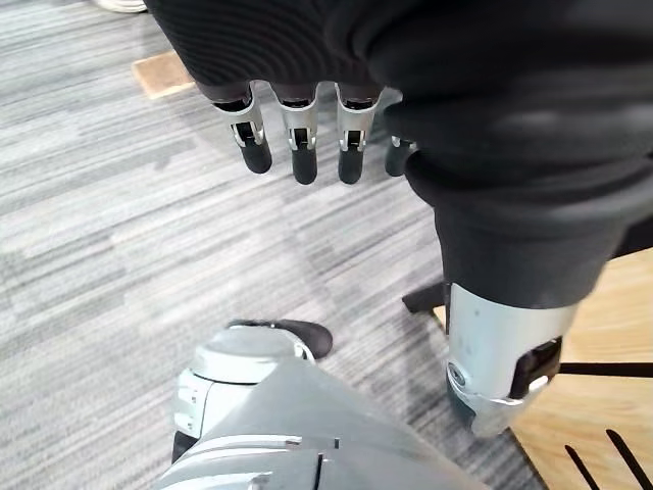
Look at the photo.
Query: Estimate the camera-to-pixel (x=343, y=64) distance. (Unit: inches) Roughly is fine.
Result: About 3 inches.
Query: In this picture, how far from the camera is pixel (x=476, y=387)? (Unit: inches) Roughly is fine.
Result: About 5 inches.
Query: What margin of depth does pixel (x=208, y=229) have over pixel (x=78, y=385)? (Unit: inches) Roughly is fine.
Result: About 6 inches.
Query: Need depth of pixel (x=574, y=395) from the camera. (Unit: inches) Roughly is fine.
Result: About 14 inches.
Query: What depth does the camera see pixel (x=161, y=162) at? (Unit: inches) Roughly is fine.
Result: About 26 inches.
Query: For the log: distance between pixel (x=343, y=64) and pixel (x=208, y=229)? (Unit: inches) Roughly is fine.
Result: About 23 inches.
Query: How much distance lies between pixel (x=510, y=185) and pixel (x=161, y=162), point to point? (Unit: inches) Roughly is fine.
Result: About 29 inches.
